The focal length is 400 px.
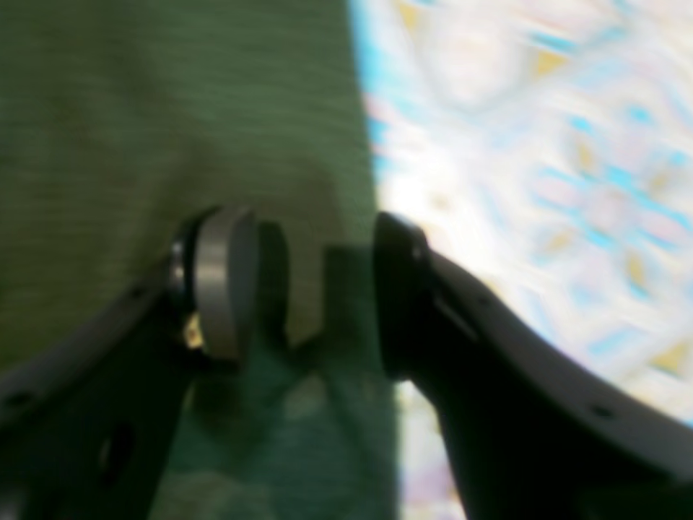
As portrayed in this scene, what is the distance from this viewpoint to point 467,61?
0.147 m

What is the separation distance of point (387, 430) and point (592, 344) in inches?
3.15

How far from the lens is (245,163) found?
0.450 ft

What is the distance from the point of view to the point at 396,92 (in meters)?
0.144

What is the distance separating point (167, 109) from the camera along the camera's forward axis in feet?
0.438

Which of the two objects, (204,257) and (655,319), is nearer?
(204,257)

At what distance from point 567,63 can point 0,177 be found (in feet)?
0.677

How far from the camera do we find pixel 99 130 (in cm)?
13.1

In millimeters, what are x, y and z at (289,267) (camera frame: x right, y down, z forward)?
(-20, 3, 139)

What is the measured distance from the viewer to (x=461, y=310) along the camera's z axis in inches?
3.11

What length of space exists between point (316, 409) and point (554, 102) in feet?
0.458

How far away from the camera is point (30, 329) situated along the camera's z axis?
127 mm

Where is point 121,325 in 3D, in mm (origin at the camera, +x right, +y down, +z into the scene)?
(-42, 12, 70)

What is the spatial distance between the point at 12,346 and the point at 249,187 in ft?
0.325

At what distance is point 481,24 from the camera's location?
14.8 cm

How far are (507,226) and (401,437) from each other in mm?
84

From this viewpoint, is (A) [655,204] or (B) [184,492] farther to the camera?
(A) [655,204]

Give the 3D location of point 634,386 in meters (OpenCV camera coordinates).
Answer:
(0.103, 0.046, 0.153)

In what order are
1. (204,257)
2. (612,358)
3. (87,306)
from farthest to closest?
1. (612,358)
2. (87,306)
3. (204,257)

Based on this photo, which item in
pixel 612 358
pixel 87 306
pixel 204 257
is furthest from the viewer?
pixel 612 358

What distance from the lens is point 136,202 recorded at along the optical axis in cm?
13.2

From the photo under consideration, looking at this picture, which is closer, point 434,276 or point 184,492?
point 434,276

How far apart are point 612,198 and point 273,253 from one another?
0.410 ft
